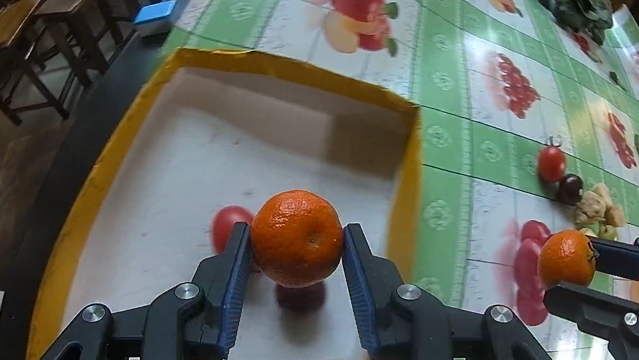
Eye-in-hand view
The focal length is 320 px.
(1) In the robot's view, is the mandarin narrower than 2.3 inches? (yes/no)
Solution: yes
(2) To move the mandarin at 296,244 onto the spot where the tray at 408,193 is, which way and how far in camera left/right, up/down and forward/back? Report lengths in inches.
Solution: right: 2.7 inches; up: 0.3 inches; forward: 3.1 inches
